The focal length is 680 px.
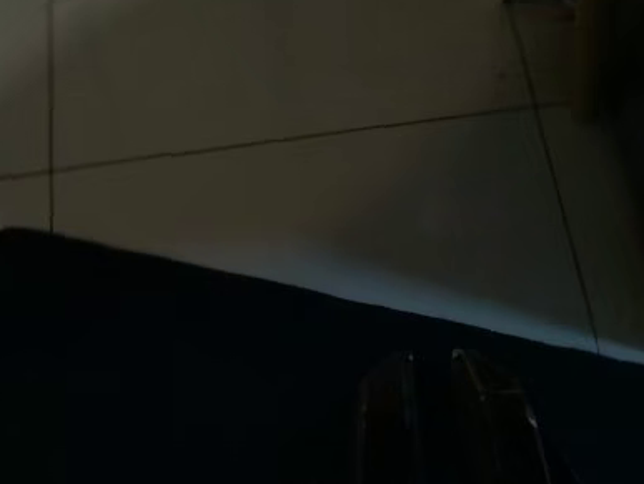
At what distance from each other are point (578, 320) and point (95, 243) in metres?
0.581

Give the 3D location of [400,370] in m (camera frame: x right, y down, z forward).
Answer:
(0.011, 0.018, 0.090)

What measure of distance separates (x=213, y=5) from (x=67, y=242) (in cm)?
37.6

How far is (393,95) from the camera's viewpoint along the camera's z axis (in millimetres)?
889

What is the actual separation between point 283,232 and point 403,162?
0.178 meters

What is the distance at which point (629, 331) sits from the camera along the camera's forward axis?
0.754 m

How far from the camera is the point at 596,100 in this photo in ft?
2.674

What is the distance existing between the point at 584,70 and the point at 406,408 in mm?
779

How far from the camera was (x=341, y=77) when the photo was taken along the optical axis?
901mm

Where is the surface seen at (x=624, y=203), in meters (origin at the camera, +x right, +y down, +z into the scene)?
(0.383, -0.049, 0.813)

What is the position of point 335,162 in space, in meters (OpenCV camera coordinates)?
(0.019, -0.099, 0.861)

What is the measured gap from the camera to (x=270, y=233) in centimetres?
82.6

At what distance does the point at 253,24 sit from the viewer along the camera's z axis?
93.2 cm

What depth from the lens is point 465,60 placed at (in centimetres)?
90.3

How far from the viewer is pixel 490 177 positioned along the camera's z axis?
844mm

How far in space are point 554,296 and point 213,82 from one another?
0.516m

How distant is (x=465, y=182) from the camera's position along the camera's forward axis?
843 millimetres

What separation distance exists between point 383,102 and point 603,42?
0.937 ft
